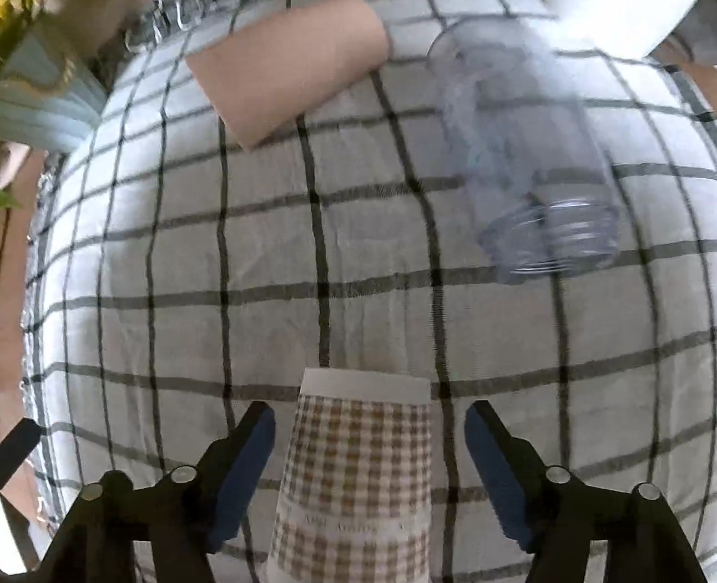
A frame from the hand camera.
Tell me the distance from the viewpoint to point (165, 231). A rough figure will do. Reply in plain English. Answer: In camera coordinates, point (165, 231) has a depth of 0.20m.
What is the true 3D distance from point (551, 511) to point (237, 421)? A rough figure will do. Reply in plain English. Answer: From point (551, 511) to point (237, 421) it is 0.16m.
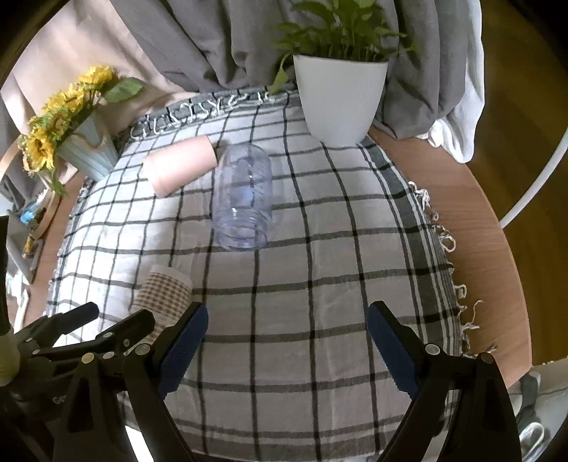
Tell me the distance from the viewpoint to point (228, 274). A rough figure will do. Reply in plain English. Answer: In camera coordinates, point (228, 274) has a depth of 0.24m.
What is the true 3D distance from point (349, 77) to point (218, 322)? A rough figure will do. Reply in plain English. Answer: From point (349, 77) to point (218, 322) it is 0.33m.
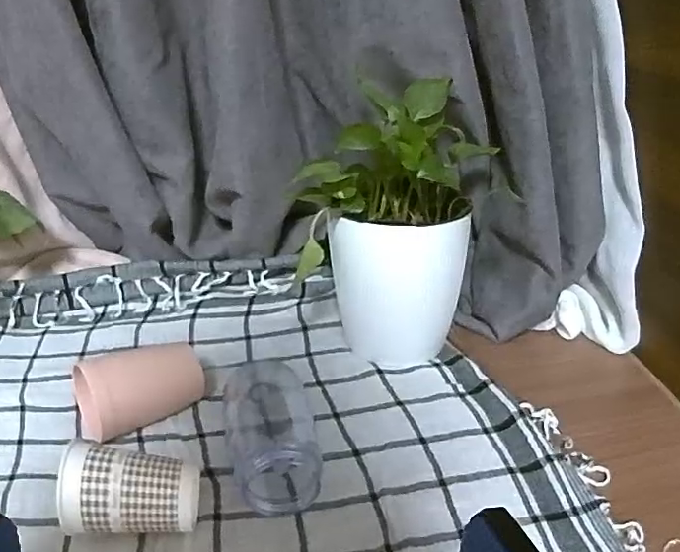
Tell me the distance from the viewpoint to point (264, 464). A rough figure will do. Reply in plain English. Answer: In camera coordinates, point (264, 464) has a depth of 0.40m.
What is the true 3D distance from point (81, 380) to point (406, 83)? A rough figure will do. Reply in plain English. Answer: From point (81, 380) to point (406, 83) it is 0.44m.
